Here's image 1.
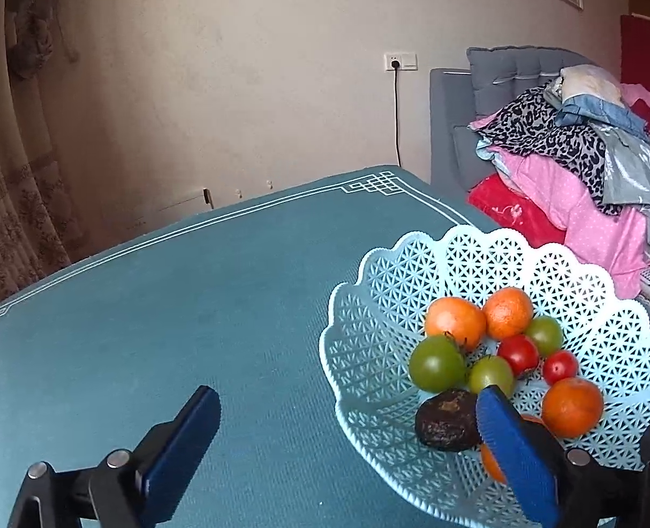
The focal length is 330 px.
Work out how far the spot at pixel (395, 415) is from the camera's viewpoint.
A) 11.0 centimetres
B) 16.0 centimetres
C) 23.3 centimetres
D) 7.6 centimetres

B) 16.0 centimetres

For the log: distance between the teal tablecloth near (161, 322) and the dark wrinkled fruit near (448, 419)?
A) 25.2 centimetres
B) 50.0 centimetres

A) 25.2 centimetres

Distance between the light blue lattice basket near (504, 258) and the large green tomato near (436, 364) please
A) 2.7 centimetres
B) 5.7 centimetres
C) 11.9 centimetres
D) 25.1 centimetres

C) 11.9 centimetres

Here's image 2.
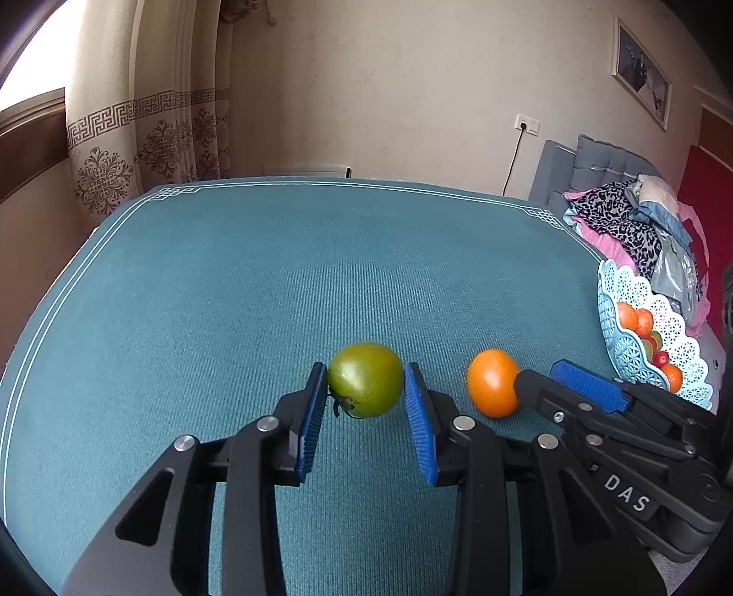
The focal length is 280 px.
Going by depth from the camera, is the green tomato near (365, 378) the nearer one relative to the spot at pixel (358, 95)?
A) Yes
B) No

A) Yes

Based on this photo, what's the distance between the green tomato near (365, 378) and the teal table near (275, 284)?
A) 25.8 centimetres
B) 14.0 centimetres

B) 14.0 centimetres

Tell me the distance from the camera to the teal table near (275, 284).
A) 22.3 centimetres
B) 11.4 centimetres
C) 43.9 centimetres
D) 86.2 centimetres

A) 22.3 centimetres

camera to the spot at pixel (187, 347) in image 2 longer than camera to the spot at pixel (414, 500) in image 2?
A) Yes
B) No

A) Yes

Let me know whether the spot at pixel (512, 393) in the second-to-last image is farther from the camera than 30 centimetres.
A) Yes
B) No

B) No

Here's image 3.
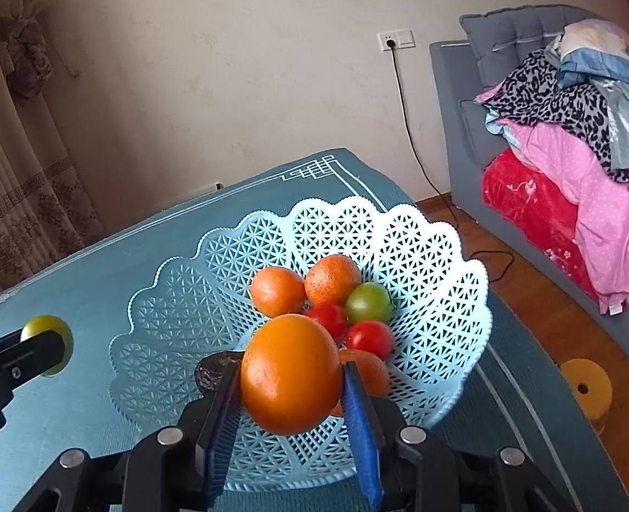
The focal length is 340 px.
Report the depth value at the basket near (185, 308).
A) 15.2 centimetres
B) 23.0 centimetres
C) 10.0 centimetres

B) 23.0 centimetres

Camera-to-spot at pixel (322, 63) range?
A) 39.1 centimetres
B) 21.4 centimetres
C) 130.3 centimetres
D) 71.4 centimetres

C) 130.3 centimetres

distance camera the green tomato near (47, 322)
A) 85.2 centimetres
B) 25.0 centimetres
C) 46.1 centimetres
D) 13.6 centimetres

D) 13.6 centimetres

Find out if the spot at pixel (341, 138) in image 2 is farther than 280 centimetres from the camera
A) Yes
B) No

B) No

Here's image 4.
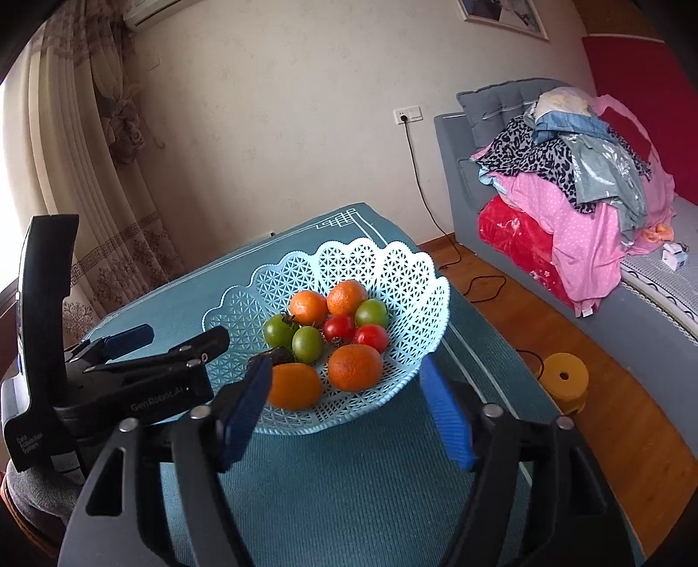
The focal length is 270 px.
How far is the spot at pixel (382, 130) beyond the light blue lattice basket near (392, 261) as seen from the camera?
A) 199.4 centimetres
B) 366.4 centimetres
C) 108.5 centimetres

C) 108.5 centimetres

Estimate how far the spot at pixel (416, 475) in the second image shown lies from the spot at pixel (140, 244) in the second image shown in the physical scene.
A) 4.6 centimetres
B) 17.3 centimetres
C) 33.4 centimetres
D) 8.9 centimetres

C) 33.4 centimetres

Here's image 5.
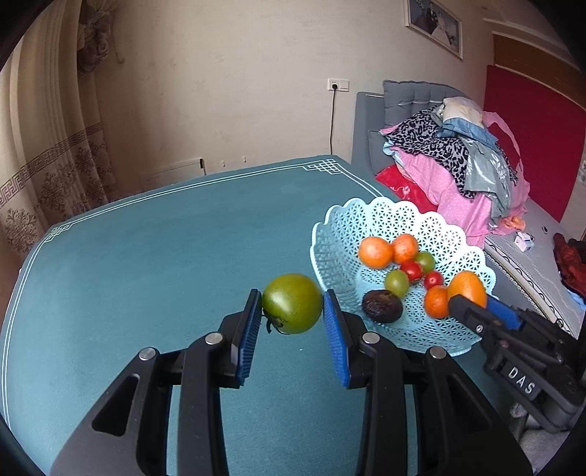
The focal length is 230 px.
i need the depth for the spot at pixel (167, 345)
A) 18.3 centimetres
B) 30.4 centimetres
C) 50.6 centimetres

A) 18.3 centimetres

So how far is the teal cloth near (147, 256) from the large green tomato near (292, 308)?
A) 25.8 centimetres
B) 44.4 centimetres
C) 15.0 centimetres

A) 25.8 centimetres

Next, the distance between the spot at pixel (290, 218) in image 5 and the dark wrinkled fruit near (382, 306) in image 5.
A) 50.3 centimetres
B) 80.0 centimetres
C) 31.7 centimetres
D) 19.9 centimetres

D) 19.9 centimetres

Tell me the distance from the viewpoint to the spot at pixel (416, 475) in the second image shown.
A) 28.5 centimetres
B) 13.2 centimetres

B) 13.2 centimetres

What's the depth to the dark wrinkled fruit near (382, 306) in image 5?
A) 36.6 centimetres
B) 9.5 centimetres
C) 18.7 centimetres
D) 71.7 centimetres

C) 18.7 centimetres

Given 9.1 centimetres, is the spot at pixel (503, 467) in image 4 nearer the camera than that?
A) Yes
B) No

A) Yes

